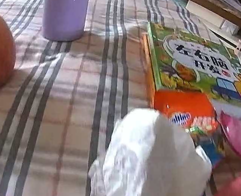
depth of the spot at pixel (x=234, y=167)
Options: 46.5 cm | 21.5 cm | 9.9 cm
21.5 cm
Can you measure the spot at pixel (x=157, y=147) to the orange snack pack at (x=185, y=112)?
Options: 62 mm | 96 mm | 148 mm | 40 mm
96 mm
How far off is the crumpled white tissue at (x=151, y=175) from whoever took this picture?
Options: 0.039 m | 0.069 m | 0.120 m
0.120 m
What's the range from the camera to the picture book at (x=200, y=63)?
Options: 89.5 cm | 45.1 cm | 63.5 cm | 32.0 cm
32.0 cm
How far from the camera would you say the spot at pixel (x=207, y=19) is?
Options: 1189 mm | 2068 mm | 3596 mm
1189 mm
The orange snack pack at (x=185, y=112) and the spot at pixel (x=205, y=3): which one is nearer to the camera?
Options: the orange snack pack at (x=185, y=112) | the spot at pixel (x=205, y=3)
the orange snack pack at (x=185, y=112)
